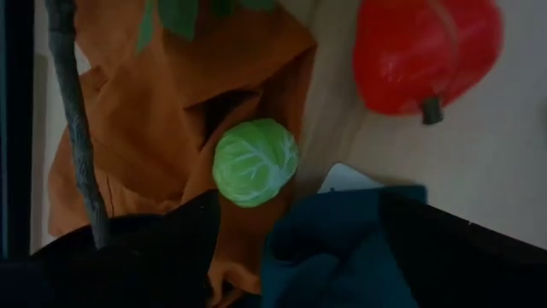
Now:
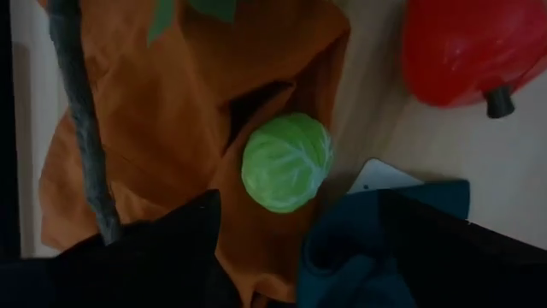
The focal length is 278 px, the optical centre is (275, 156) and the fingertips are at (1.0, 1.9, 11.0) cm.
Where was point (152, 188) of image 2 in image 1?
[141, 182]
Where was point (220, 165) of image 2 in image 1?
[195, 162]
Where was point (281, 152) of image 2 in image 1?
[241, 150]
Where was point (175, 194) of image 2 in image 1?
[161, 188]
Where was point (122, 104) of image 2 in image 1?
[118, 107]
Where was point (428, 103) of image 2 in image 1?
[376, 110]
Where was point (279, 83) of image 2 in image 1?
[245, 91]
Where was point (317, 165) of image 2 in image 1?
[274, 163]
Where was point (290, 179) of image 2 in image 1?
[249, 175]
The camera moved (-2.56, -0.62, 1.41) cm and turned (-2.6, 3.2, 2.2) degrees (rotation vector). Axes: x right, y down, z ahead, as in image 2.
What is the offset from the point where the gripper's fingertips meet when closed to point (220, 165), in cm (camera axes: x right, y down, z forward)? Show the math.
In image 1: (195, 162)
Lens distortion: small
Corrected for the turn = (195, 162) rotated by (2.6, -3.2, -2.2) degrees = (178, 153)
Shift in x = 178 - 220 = -42 px
Pixels from centre = 178 - 275 = -97 px
Depth = (focal length × move right - pixels from centre × move ahead) / shift = (278 × (-2.56) - (-97) × 1.41) / (-42) = (-711.68 - (-136.77)) / (-42) = -574.91 / (-42) = 13.7 cm
Right of the camera = (x - centre x) × depth / focal length = (220 - 275) × 13.7 / 278 = -2.7 cm
Down from the camera = (y - centre y) × depth / focal length = (165 - 156) × 13.7 / 278 = 0.4 cm
From the fingertips = (right, down, depth) - fingertips = (-2.7, 0.4, 13.7) - (1.0, 1.9, 11.0) = (-3.7, -1.5, 2.7) cm
Is that point where the fingertips would close? no
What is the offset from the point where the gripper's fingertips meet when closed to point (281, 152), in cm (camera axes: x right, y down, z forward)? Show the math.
In image 1: (241, 150)
Lens distortion: small
Corrected for the turn = (241, 150) rotated by (2.6, -3.2, -2.2) degrees = (225, 139)
Shift in x = 225 - 281 = -56 px
Pixels from centre = 225 - 275 = -50 px
Depth = (focal length × move right - pixels from centre × move ahead) / shift = (278 × (-2.56) - (-50) × 1.41) / (-56) = (-711.68 - (-70.5)) / (-56) = -641.18 / (-56) = 11.4 cm
Right of the camera = (x - centre x) × depth / focal length = (281 - 275) × 11.4 / 278 = 0.2 cm
Down from the camera = (y - centre y) × depth / focal length = (152 - 156) × 11.4 / 278 = -0.2 cm
From the fingertips = (right, down, depth) - fingertips = (0.2, -0.2, 11.4) - (1.0, 1.9, 11.0) = (-0.8, -2.1, 0.4) cm
Is that point where the fingertips would close? maybe
